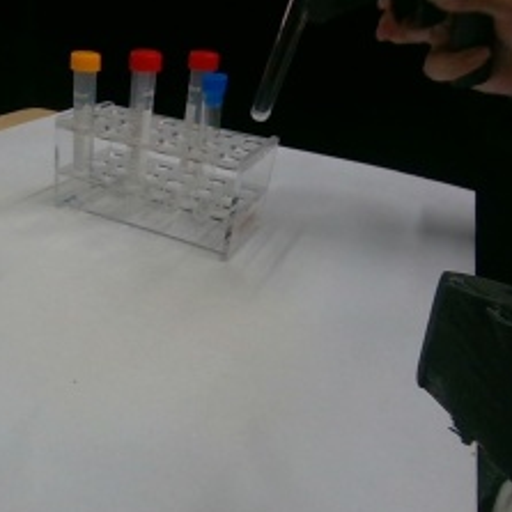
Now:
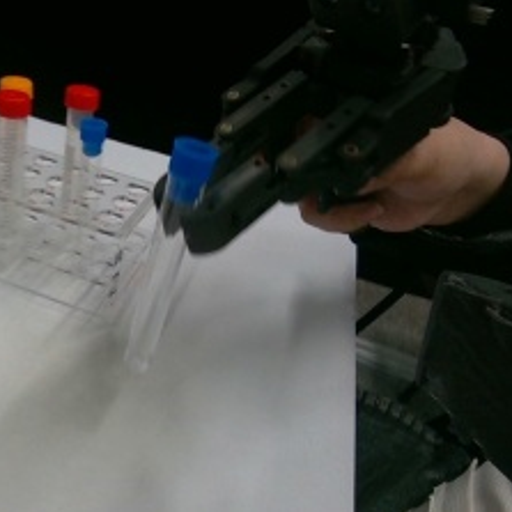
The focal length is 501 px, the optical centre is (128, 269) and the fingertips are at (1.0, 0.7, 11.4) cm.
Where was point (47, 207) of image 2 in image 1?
[171, 149]
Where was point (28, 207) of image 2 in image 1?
[155, 151]
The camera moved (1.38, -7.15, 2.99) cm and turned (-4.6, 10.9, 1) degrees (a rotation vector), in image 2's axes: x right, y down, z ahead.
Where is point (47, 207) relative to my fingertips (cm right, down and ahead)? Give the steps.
Match in image 1: (171, 149)
Lens distortion: small
Without the rotation = (171, 149) rotated by (4.6, -10.9, -1) degrees = (73, 105)
Parallax in y = 105 − 207 = -102 px
Pixels from centre = 105 − 269 = -164 px
Depth = (focal length × move down − pixels from centre × move ahead) ÷ parallax = (501 × (-7.15) − (-164) × 2.99) ÷ (-102) = (-3582.15 − (-490.36)) ÷ (-102) = -3091.79 ÷ (-102) = 30.3 cm
Right of the camera = (x − centre x) × depth ÷ focal length = (47 − 128) × 30.3 ÷ 501 = -4.9 cm
Down from the camera = (y − centre y) × depth ÷ focal length = (207 − 269) × 30.3 ÷ 501 = -3.7 cm
From the fingertips = (right, down, depth) − fingertips = (-4.9, -3.7, 30.3) − (1.0, 0.7, 11.4) = (-5.9, -4.4, 18.9) cm
Would the fingertips close on that exact spot? no
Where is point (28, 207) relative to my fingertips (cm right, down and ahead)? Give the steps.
Match in image 1: (155, 151)
Lens distortion: small
Without the rotation = (155, 151) rotated by (4.6, -10.9, -1) degrees = (56, 107)
Parallax in y = 107 − 207 = -100 px
Pixels from centre = 107 − 269 = -162 px
Depth = (focal length × move down − pixels from centre × move ahead) ÷ parallax = (501 × (-7.15) − (-162) × 2.99) ÷ (-100) = (-3582.15 − (-484.38)) ÷ (-100) = -3097.77 ÷ (-100) = 31.0 cm
Right of the camera = (x − centre x) × depth ÷ focal length = (28 − 128) × 31.0 ÷ 501 = -6.2 cm
Down from the camera = (y − centre y) × depth ÷ focal length = (207 − 269) × 31.0 ÷ 501 = -3.8 cm
From the fingertips = (right, down, depth) − fingertips = (-6.2, -3.8, 31.0) − (1.0, 0.7, 11.4) = (-7.2, -4.5, 19.6) cm
Would the fingertips close on that exact spot? no
